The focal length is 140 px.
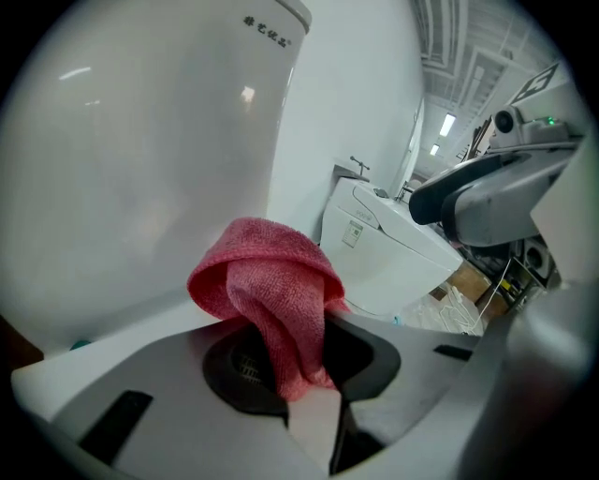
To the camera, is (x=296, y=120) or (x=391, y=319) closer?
(x=296, y=120)

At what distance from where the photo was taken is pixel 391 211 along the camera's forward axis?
0.444 metres

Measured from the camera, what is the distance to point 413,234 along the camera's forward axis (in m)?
0.408

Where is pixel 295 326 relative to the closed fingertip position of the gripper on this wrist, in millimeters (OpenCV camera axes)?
(-9, -8, -43)

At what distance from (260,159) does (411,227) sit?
511mm

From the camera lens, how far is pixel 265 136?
0.110 m

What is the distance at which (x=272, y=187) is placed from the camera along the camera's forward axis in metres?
0.418

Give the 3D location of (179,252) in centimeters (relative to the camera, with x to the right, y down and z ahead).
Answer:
(-10.3, 1.2, 10.1)

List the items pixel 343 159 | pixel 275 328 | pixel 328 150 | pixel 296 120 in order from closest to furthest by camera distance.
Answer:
1. pixel 275 328
2. pixel 296 120
3. pixel 328 150
4. pixel 343 159

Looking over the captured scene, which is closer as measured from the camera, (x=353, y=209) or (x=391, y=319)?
(x=353, y=209)

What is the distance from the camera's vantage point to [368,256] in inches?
21.00

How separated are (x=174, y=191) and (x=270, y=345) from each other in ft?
0.384

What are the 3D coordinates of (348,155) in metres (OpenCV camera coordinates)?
(0.257, -0.428, 0.635)

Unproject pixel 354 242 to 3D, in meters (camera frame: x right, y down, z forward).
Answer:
(0.231, 0.012, 0.558)

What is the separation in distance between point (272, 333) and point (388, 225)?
0.526 meters

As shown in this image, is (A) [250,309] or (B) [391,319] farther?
(B) [391,319]

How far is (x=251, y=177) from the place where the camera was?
0.123 m

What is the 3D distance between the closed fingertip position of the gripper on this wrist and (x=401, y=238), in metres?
0.486

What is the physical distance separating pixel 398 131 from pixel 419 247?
137.2 cm

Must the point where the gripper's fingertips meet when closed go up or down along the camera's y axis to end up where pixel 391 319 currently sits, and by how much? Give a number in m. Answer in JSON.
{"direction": "down", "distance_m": 0.379}

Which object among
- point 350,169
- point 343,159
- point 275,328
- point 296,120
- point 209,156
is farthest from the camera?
point 350,169

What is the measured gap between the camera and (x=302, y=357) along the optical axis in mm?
66

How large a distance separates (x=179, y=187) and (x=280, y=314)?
10.8cm

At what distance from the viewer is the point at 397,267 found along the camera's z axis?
47.3 centimetres

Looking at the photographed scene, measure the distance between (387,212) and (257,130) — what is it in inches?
19.70

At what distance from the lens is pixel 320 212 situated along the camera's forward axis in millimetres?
720

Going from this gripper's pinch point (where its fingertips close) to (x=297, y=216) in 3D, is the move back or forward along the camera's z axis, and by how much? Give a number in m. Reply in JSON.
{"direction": "forward", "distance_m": 0.477}
